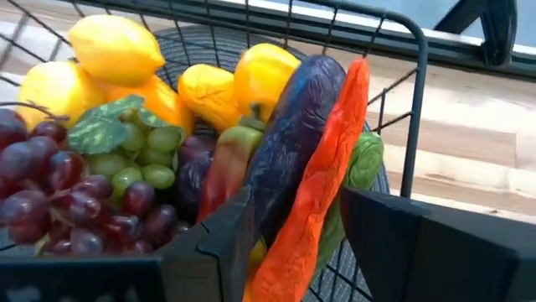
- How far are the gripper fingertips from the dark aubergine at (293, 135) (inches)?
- 1.7 inches
